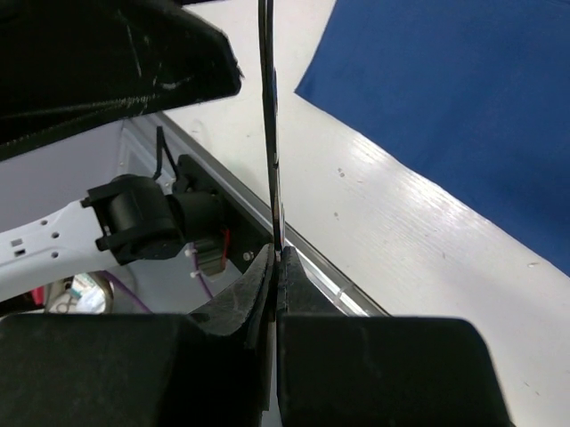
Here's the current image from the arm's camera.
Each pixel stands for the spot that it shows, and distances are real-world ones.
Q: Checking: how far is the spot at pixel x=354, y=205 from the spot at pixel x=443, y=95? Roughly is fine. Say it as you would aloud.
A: One hundred eighteen millimetres.
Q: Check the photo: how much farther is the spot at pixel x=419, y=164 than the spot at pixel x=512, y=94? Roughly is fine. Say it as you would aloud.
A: Forty-eight millimetres.
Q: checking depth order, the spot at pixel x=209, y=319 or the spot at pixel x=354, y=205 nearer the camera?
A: The spot at pixel x=209, y=319.
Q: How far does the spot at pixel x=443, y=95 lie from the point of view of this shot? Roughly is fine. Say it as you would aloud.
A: Two hundred fifty-three millimetres.
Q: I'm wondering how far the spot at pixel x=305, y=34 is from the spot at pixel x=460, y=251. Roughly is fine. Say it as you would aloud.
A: Two hundred thirty-seven millimetres.
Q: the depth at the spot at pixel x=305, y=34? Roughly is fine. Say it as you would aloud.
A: Three hundred twenty-eight millimetres.
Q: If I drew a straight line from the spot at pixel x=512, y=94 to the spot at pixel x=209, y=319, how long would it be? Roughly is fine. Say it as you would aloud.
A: Two hundred forty-one millimetres.
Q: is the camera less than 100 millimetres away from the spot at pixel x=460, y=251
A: No.
